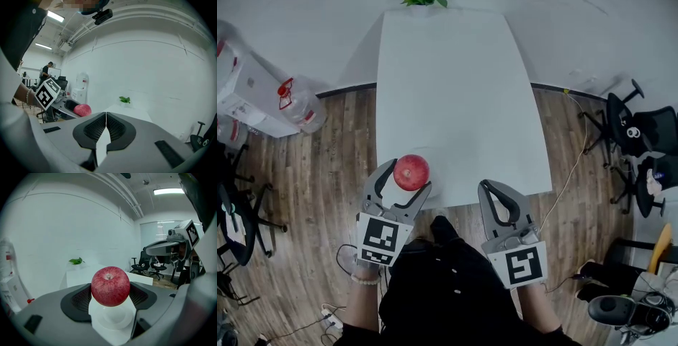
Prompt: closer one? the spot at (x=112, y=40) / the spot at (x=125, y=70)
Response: the spot at (x=125, y=70)

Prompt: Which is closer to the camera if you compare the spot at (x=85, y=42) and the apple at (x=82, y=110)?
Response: the apple at (x=82, y=110)

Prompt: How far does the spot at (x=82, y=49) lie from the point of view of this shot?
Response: 162.0 cm

